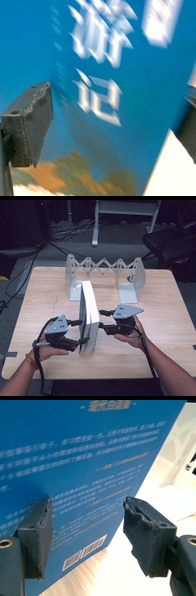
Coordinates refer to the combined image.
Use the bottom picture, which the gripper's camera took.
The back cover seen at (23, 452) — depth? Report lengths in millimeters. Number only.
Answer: 83
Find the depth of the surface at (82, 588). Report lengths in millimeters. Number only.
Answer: 215
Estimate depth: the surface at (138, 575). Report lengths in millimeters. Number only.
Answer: 245
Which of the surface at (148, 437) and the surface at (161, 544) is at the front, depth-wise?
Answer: surface at (161, 544)
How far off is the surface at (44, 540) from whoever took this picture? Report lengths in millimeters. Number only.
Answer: 75
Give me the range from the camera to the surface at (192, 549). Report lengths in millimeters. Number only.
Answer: 65
